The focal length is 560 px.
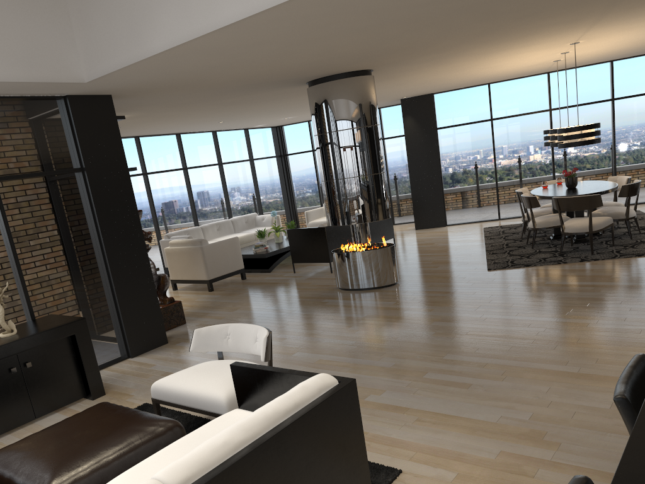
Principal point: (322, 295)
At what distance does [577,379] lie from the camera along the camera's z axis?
3.89 metres

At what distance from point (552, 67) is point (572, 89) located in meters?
1.03

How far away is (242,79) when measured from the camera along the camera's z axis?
6116 mm

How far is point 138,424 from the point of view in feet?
10.3

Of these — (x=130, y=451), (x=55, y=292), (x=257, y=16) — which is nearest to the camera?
(x=130, y=451)

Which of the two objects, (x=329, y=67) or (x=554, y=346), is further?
(x=329, y=67)

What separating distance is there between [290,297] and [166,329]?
1.72 meters

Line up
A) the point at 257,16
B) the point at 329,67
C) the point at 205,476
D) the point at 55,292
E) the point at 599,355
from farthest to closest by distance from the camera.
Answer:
1. the point at 329,67
2. the point at 55,292
3. the point at 599,355
4. the point at 257,16
5. the point at 205,476

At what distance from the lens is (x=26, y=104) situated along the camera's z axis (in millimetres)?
5205

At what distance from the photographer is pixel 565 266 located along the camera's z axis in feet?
23.1

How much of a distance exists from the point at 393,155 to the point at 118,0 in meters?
9.30

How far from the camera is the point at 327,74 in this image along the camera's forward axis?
6.65m

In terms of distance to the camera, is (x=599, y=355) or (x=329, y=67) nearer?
(x=599, y=355)

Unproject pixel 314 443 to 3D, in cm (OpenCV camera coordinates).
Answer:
(-3, 63, 235)

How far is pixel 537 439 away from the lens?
127 inches

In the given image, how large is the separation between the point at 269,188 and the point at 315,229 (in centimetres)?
503

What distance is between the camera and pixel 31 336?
14.8ft

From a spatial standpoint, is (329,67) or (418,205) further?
(418,205)

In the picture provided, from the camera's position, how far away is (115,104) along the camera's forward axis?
647cm

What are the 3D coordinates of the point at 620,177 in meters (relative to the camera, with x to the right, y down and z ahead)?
(4.72, -1.86, 8.79)

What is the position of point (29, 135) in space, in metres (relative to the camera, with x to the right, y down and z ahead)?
(-2.76, -1.50, 5.23)

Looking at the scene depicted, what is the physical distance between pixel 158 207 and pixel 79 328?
6595mm

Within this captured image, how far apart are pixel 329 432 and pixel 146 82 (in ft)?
14.3
